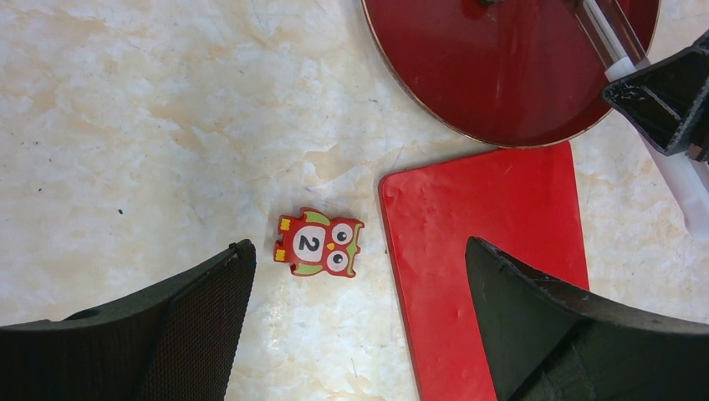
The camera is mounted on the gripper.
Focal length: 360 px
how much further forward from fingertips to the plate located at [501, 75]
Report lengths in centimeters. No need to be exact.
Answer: 23 centimeters
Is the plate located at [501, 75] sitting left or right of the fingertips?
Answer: right
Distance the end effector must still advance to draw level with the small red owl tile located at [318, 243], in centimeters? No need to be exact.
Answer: 8 centimeters
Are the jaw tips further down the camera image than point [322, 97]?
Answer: yes
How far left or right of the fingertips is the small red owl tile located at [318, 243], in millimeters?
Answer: 34 millimeters left
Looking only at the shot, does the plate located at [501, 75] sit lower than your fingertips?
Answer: no
